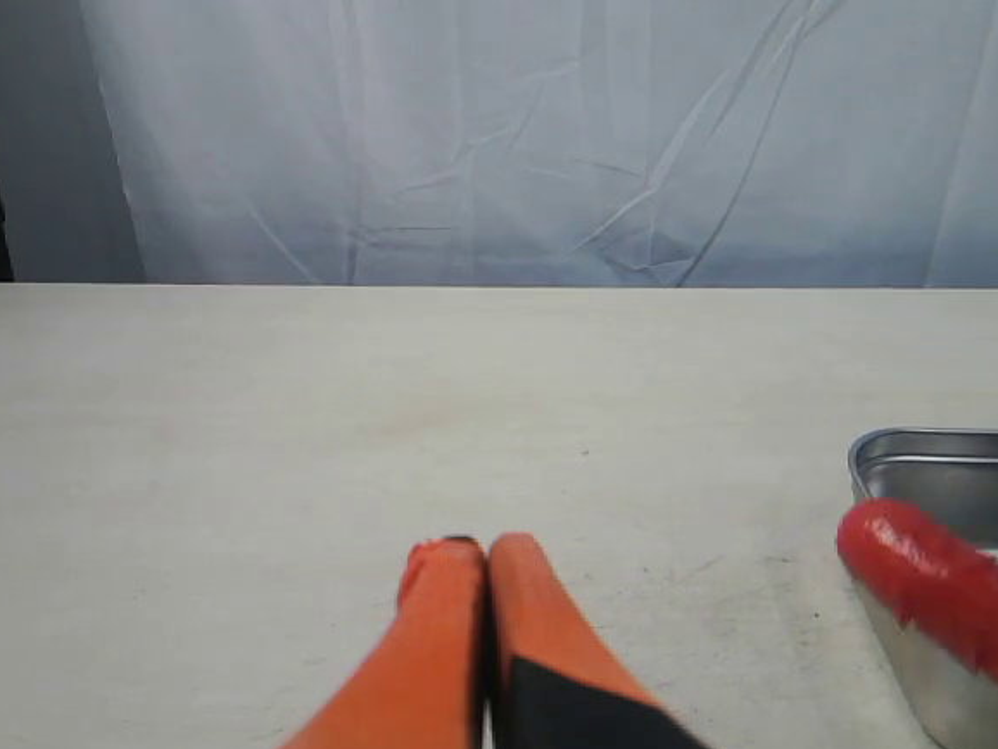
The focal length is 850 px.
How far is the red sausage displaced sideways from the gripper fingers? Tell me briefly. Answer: Something like 16.1 cm to the right.
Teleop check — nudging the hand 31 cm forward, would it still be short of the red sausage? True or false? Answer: false
